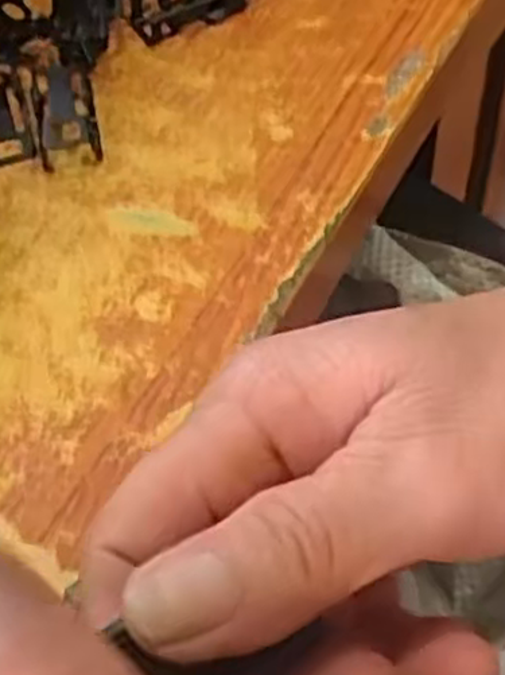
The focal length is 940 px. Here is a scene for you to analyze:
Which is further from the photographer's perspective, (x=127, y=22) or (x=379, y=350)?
(x=127, y=22)

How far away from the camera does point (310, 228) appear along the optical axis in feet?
0.899

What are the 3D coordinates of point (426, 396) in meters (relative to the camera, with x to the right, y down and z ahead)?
(0.032, 0.011, 0.170)

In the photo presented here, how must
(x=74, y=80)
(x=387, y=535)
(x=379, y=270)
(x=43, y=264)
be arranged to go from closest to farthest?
(x=387, y=535) < (x=43, y=264) < (x=74, y=80) < (x=379, y=270)

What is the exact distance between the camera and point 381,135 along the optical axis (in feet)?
0.966

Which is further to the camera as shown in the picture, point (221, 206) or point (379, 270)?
point (379, 270)

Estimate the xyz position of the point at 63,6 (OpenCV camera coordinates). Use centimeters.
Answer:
(-6.4, -11.3, 31.5)

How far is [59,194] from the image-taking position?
0.291 m

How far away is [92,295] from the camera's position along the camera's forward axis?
267 mm

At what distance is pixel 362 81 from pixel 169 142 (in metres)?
0.069

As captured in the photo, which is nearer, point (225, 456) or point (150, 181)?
point (225, 456)

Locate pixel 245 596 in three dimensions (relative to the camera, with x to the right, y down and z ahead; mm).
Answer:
(-1, 44, 164)

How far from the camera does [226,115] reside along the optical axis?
305mm

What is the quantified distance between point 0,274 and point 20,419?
0.050 m

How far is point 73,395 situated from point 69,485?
0.025 metres

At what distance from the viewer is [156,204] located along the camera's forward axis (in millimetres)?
285

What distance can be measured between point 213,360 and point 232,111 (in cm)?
9.8

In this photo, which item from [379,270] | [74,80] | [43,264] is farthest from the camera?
[379,270]

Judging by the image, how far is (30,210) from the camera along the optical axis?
0.287 meters

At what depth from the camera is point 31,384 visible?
0.824 feet

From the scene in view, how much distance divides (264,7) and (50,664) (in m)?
0.265

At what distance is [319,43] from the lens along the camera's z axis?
0.322 m
